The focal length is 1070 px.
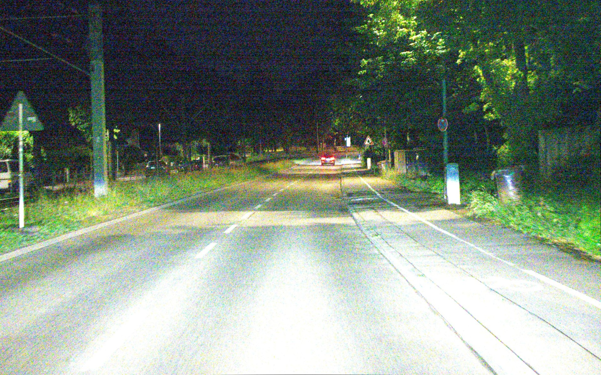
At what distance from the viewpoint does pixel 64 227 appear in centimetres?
2148

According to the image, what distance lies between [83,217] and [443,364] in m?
17.5

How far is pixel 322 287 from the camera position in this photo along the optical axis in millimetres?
12739

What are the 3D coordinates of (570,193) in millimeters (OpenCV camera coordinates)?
(4354, 152, 17161)

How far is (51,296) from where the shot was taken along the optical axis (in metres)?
11.9

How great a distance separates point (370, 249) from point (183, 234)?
493 centimetres

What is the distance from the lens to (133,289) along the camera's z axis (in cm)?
1255

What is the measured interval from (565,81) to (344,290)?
1742 centimetres

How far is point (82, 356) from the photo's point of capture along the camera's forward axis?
8.18 m

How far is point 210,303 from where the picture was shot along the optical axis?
11.3m

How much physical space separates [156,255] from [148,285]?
4095 millimetres

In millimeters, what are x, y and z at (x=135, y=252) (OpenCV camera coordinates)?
(-2672, 1114, 17612)

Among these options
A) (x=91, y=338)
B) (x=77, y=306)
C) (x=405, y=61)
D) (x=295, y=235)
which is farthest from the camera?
(x=405, y=61)

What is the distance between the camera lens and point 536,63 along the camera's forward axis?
2739 cm

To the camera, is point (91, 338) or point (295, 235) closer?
point (91, 338)

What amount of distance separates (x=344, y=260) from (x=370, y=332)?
21.9ft

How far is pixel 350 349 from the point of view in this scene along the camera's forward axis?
8.63m

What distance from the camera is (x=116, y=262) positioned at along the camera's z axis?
15695 mm

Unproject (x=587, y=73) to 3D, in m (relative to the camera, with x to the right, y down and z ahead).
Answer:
(7.40, -2.80, 27.44)

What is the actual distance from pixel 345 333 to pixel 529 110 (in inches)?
762

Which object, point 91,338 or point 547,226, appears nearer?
point 91,338

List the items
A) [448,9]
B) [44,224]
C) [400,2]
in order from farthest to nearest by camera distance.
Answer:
[400,2] → [448,9] → [44,224]

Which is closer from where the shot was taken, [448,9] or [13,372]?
[13,372]
